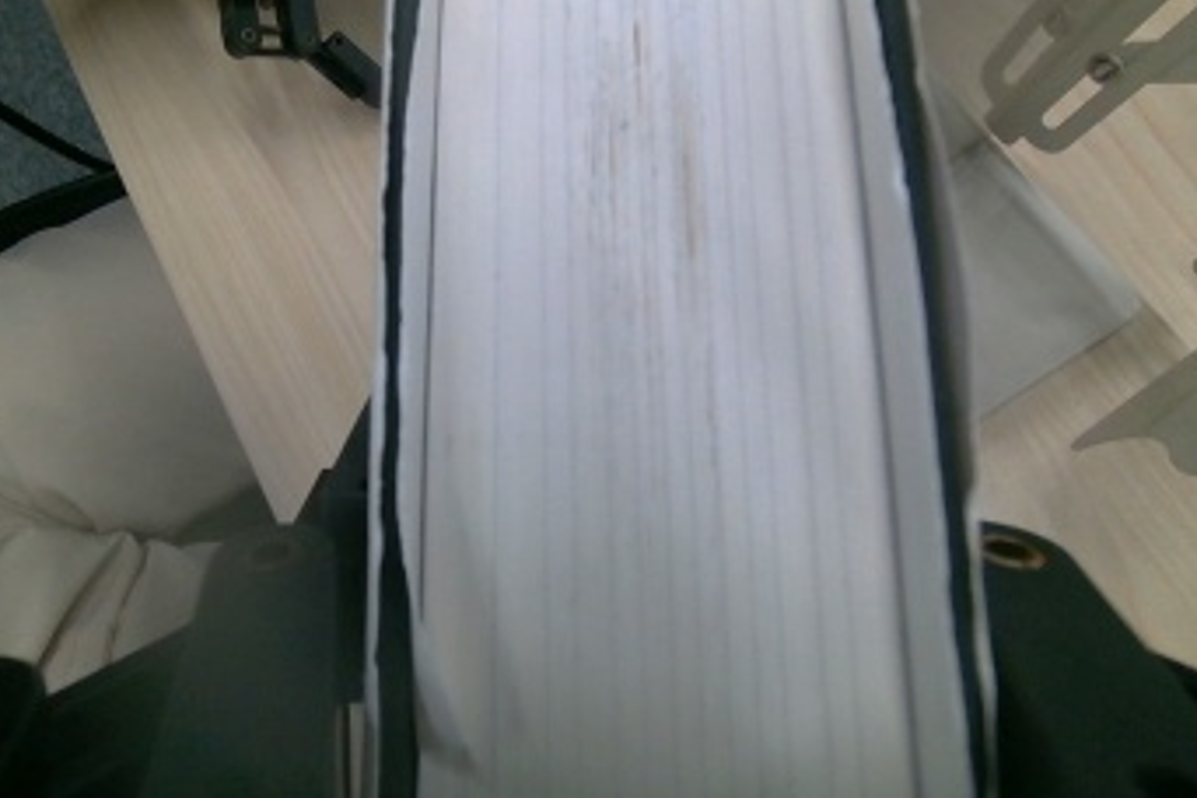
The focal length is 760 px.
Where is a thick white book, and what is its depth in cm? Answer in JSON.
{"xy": [663, 456], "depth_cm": 6.5}
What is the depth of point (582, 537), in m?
0.065
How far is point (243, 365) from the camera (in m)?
0.310
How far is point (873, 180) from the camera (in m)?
0.067
